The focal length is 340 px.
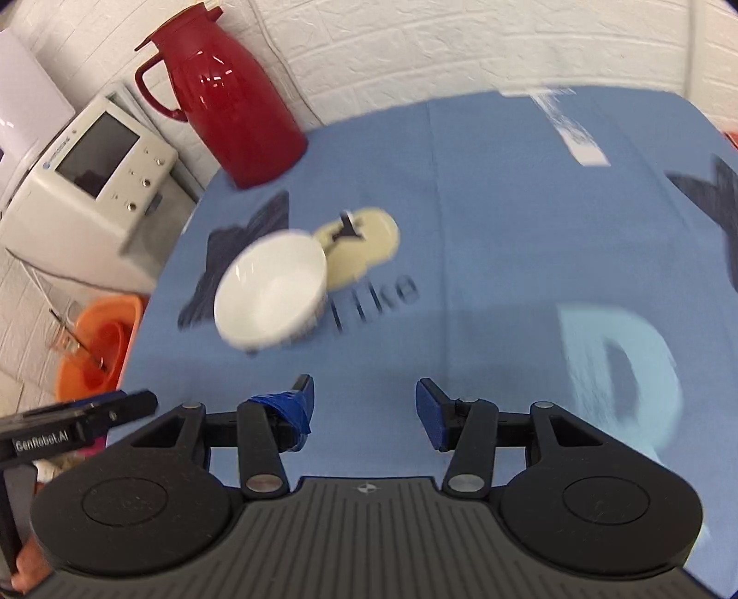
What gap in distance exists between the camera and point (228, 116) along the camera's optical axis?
0.40m

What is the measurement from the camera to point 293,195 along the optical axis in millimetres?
425

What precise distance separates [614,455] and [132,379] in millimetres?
471

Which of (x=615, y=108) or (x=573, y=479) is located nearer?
(x=573, y=479)

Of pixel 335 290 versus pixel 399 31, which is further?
pixel 399 31

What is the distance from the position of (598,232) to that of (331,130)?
16.44 inches

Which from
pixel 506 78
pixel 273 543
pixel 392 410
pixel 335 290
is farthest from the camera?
pixel 506 78

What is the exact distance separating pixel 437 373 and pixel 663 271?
213mm

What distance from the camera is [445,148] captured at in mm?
376

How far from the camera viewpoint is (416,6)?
13.05 inches

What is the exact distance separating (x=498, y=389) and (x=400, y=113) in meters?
0.42

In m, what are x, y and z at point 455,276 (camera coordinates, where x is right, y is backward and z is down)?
(0.072, -0.279, -0.019)

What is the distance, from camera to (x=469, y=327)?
0.823ft

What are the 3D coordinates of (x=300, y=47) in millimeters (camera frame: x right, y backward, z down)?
(-99, -399, -372)

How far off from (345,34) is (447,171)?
0.27m

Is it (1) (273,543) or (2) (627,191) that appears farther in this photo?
(2) (627,191)

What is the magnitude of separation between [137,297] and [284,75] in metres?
0.50

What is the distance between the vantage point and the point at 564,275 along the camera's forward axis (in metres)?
0.24

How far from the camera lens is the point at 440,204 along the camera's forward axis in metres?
0.33

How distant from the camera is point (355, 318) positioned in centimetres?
29.0

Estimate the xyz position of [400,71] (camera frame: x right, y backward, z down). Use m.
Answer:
(0.047, -0.425, -0.338)

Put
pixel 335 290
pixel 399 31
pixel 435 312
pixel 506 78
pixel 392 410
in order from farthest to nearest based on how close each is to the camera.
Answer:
pixel 506 78
pixel 399 31
pixel 335 290
pixel 435 312
pixel 392 410

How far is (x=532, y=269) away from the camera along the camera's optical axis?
0.840ft
